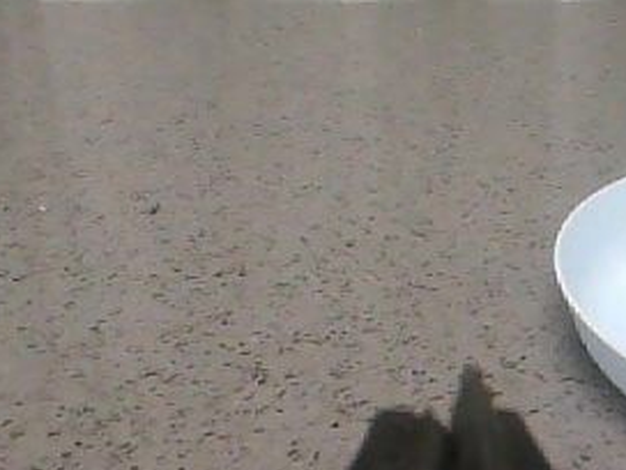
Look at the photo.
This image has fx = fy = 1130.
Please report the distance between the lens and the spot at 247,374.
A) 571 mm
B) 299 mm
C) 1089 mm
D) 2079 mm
B)
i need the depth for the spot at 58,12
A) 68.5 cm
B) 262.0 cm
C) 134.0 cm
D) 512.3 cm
A)
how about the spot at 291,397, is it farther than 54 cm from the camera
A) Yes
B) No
B)
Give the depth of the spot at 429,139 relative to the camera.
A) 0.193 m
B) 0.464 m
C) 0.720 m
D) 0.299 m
B)
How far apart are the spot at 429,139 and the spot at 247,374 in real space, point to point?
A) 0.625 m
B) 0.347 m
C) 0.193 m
C)
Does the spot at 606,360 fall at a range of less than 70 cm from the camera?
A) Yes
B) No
A)
